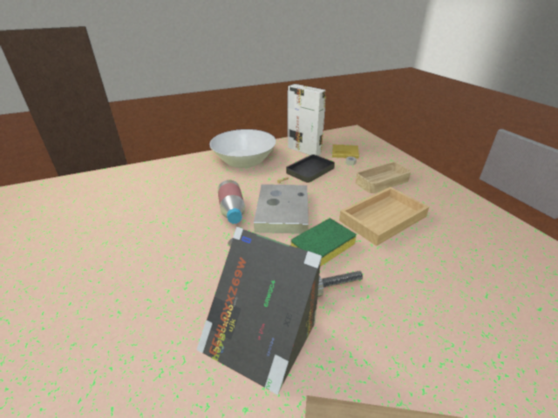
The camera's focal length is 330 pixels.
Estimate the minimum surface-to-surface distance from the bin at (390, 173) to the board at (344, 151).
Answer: 10 cm
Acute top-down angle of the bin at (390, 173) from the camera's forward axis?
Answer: 62°
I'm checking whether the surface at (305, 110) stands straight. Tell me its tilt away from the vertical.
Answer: 0°
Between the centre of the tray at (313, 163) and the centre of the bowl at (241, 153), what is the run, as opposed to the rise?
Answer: 20 cm
